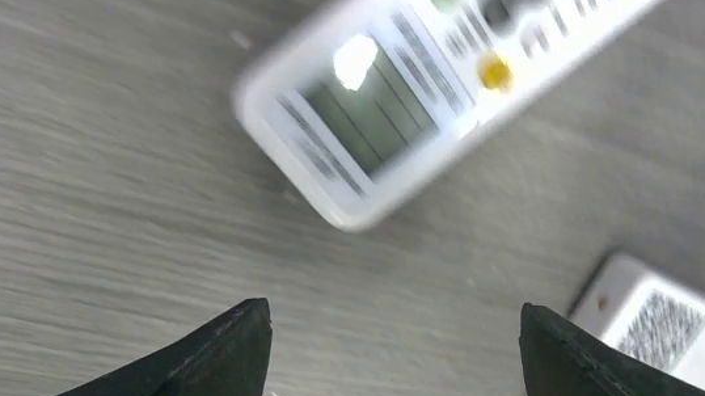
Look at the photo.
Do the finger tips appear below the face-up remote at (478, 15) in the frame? Yes.
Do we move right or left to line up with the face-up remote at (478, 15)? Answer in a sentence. Relative to the end effector, the face-up remote at (478, 15) falls on the right.
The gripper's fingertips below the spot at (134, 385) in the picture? No.
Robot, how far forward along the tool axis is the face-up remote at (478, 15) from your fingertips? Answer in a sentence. The along-axis distance from the fingertips to the face-up remote at (478, 15) works out to 2.0in.
